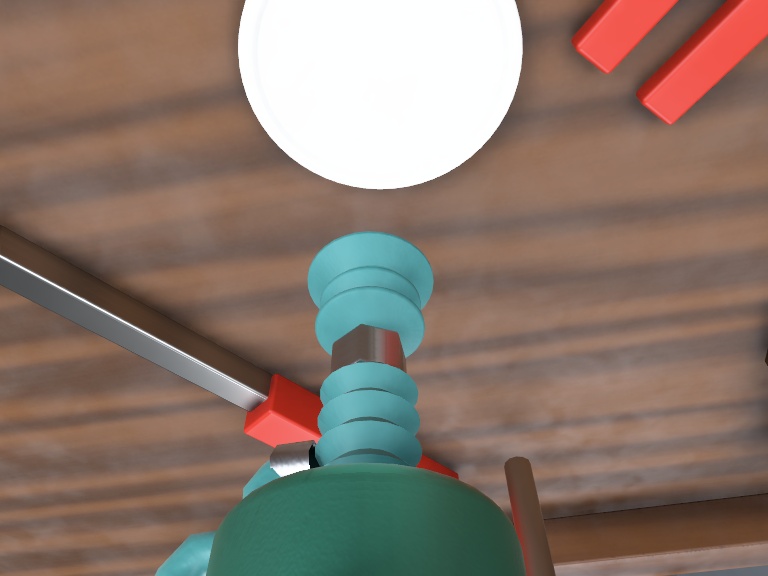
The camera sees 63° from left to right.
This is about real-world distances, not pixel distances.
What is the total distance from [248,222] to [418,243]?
0.08m

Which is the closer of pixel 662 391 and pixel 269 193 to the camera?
pixel 269 193

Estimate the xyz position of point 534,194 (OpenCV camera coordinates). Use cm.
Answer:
(6.7, -4.1, 27.8)

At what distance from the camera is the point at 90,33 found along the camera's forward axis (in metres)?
0.23

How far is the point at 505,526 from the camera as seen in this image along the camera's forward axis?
0.07 metres

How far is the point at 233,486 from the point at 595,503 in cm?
25.4

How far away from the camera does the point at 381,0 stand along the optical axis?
0.716 feet

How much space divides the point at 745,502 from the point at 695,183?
0.28 m

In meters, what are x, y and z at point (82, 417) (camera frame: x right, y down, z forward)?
(-0.181, 0.078, 0.378)

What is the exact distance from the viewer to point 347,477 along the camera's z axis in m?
0.07

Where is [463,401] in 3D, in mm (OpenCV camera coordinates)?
(47, 67, 371)

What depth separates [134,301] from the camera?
1.029 feet

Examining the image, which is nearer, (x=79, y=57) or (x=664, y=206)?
(x=79, y=57)

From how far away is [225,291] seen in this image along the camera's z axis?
0.31 meters

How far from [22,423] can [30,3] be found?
0.26 metres

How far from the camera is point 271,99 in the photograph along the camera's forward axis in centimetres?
24.1

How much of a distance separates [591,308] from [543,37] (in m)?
0.14

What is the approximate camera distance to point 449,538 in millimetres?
66

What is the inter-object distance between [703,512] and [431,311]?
269 millimetres

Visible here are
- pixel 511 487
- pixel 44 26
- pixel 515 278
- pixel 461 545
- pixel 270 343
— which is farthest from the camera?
pixel 511 487

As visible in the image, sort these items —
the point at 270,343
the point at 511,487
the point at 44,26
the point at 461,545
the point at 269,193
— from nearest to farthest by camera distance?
the point at 461,545, the point at 44,26, the point at 269,193, the point at 270,343, the point at 511,487

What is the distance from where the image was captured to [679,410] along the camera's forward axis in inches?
14.89

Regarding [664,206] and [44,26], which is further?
[664,206]
